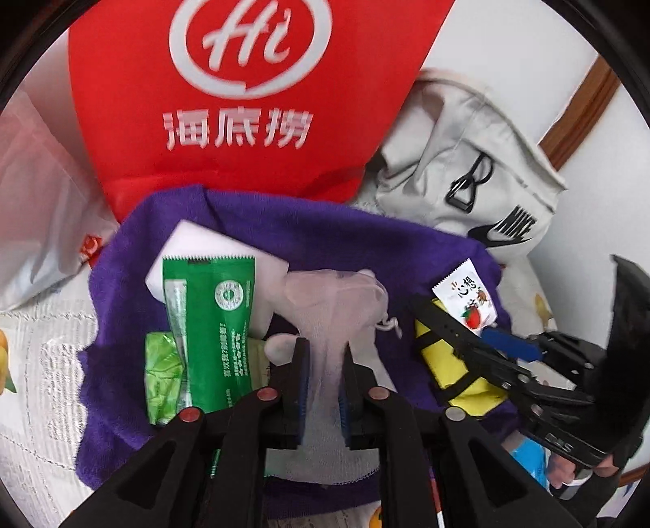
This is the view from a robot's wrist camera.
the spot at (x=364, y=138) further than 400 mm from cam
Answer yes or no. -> No.
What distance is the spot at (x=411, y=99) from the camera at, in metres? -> It's 0.17 m away.
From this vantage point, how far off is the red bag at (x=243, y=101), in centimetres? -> That's 11 cm.
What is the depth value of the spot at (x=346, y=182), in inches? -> The spot at (x=346, y=182) sits about 8 in away.
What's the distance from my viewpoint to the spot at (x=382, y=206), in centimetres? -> Roughly 26 cm.
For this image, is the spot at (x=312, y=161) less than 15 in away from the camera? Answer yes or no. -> Yes.
